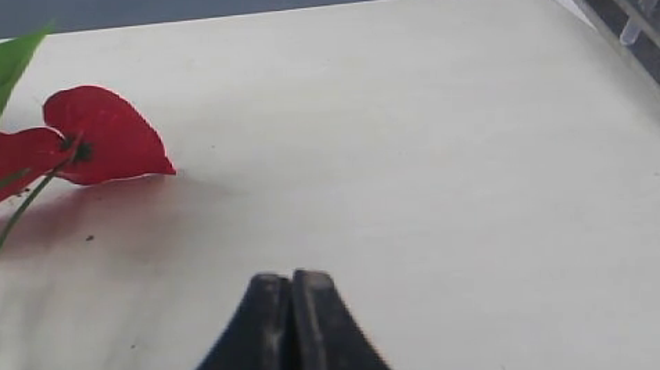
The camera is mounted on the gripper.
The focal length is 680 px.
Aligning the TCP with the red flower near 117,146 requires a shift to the left.
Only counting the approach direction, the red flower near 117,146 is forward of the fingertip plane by 11.4 inches.
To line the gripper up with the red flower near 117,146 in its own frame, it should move 4.1 inches to the left and 3.0 inches down.
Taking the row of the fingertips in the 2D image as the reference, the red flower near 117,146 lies above it.
